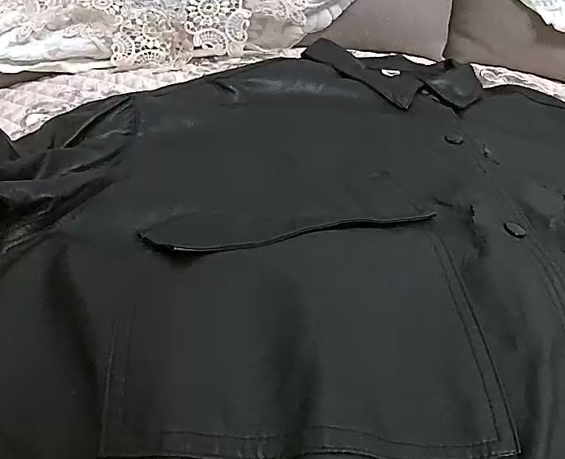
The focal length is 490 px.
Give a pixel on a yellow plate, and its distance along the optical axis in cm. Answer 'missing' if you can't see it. missing
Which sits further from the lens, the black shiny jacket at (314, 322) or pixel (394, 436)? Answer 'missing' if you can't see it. black shiny jacket at (314, 322)
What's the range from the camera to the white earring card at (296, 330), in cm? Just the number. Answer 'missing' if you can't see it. missing
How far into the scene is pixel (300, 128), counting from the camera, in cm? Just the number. 40.3
